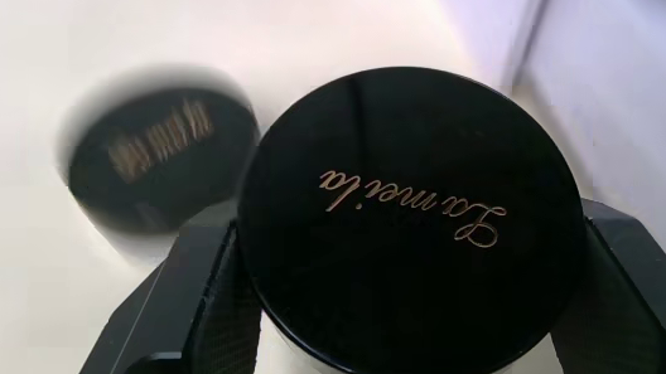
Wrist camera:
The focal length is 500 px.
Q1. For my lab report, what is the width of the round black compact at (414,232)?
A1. Somewhere near 50 mm.

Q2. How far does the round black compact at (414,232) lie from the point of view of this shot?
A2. Depth: 72 mm.

